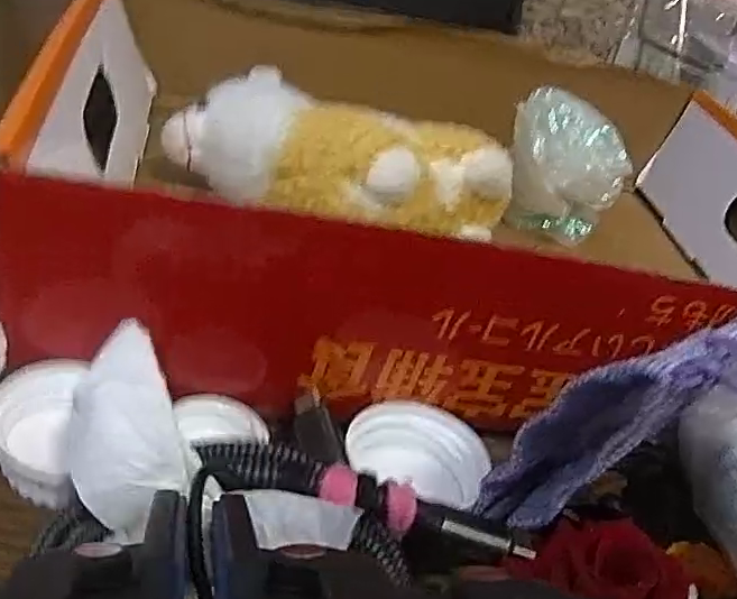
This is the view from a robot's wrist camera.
The photo places the surface at column 543, row 534 at a depth of 19.6 centimetres.
Looking at the surface at column 66, row 217 and the surface at column 155, row 47, what sits nearer the lens is the surface at column 66, row 217.
The photo places the surface at column 265, row 583 at a depth of 10.3 centimetres.
Seen from the camera, the surface at column 55, row 525 lies at a depth of 17.7 centimetres.
The z-distance from the camera to the surface at column 275, row 247 is 20.2 centimetres.
The estimated depth of the surface at column 98, row 313 from the camera is 20.9 centimetres.
